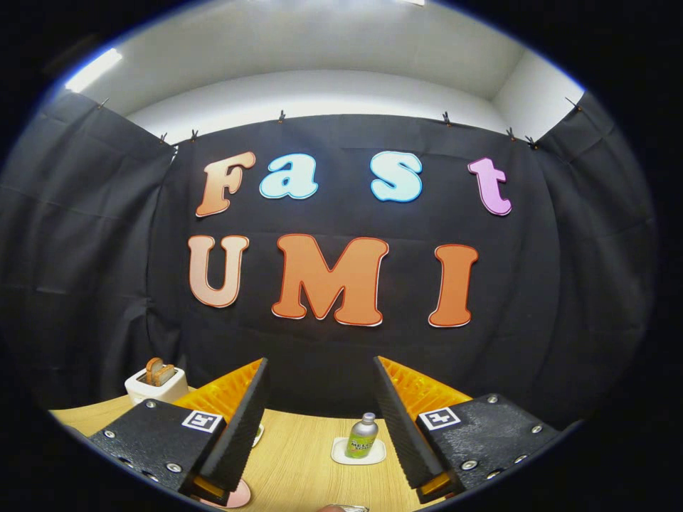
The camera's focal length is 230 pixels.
Judging by depth only, is the small bottle at (362, 435) nearer to the viewer than the point at (420, 291)?
Yes

Is the gap between the camera and the point at (346, 297) smaller than 100 centimetres?
Yes

Tell me the distance from the viewpoint to the point at (203, 275). Use centimetres.
80.7 centimetres

